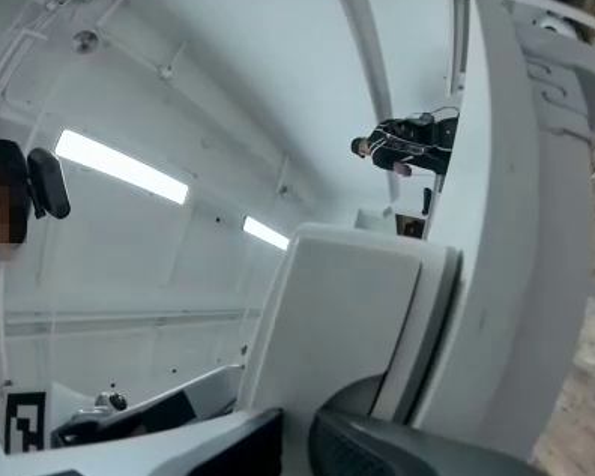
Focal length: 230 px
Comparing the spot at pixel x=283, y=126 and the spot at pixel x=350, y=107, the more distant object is the spot at pixel x=283, y=126.
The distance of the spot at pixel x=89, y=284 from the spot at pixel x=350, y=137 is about 3.50 m.
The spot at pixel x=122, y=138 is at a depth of 1.95 m.
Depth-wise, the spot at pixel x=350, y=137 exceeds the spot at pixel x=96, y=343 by 1.04 m.
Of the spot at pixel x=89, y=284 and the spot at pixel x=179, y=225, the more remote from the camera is the spot at pixel x=179, y=225.
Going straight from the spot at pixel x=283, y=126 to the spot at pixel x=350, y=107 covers 1.02 m.
